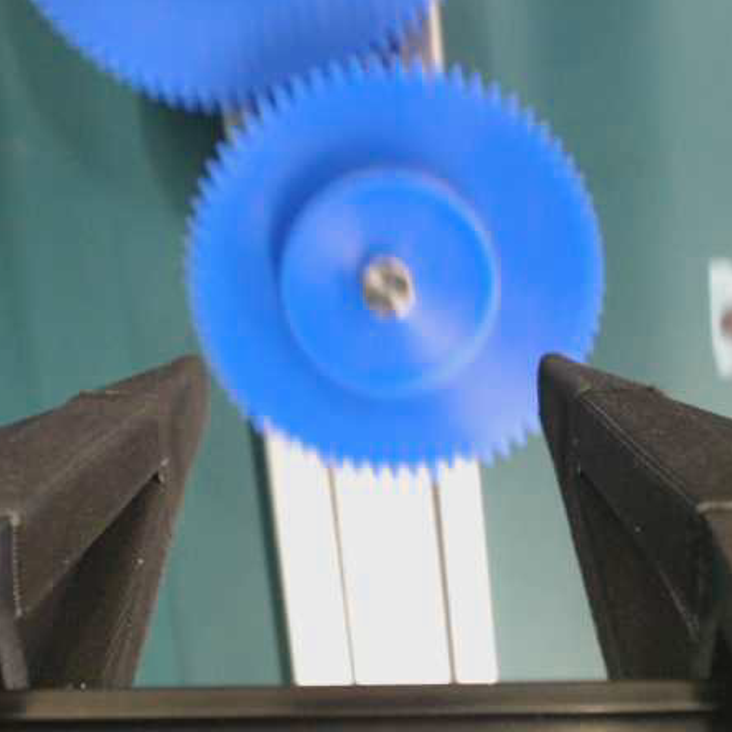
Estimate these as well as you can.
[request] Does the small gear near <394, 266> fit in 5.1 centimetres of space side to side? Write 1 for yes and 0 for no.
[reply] 0
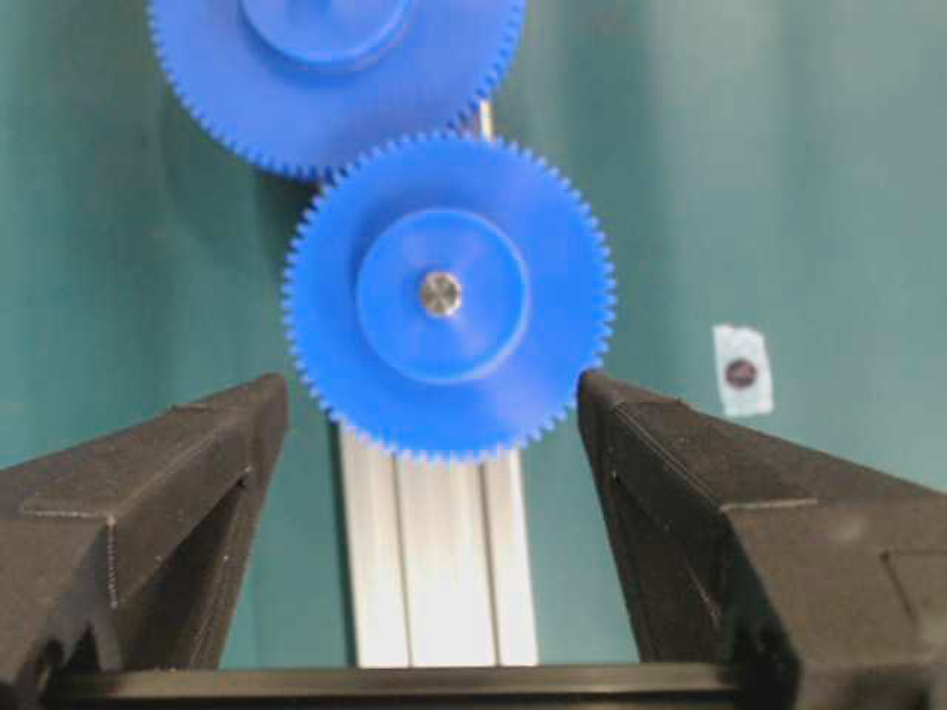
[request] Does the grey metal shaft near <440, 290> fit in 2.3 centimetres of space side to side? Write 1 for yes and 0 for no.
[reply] 1
